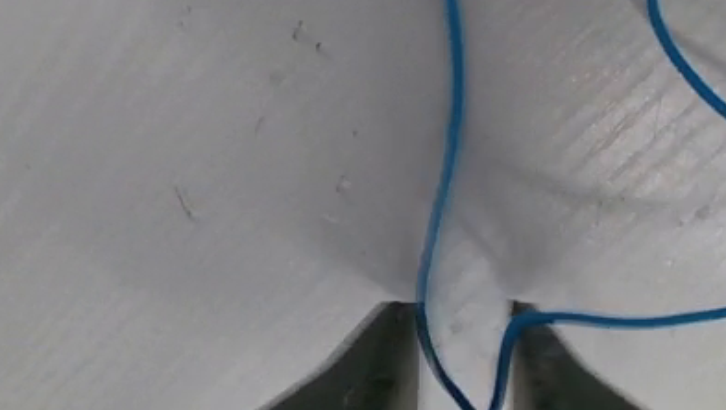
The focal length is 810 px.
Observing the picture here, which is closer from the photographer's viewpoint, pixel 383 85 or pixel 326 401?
pixel 326 401

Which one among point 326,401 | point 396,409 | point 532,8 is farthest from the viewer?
point 532,8

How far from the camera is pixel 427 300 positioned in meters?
0.17

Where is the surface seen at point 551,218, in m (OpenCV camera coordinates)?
(0.037, 0.003, 0.157)

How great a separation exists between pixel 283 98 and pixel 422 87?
2.6cm

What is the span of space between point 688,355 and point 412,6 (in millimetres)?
95

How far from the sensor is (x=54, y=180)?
0.544 feet

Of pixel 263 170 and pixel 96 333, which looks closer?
pixel 263 170

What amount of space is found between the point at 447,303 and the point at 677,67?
66 mm

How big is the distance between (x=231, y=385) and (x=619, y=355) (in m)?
0.09

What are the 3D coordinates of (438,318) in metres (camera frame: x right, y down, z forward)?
(0.016, 0.024, 0.168)

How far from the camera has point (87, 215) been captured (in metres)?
0.17

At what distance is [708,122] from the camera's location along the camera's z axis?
14.5 cm

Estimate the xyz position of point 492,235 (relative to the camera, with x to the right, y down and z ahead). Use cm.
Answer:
(2.6, 0.6, 16.0)

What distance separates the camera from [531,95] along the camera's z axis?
0.480ft

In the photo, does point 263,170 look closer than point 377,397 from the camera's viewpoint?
No

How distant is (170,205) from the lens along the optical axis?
16.5 centimetres

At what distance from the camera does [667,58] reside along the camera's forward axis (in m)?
0.14

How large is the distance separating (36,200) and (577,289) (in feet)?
0.36

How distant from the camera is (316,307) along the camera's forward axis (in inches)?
6.74

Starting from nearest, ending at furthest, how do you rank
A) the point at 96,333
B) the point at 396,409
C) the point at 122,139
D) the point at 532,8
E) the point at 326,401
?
the point at 326,401
the point at 396,409
the point at 532,8
the point at 122,139
the point at 96,333

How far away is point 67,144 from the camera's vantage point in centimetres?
16.2

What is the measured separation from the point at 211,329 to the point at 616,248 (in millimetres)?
88
